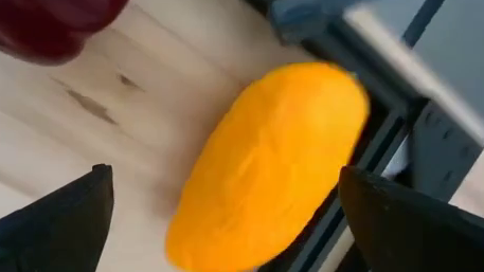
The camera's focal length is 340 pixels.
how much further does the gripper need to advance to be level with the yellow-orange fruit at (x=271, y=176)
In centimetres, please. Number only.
3.0
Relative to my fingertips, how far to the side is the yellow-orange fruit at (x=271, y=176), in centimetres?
right by 1.9
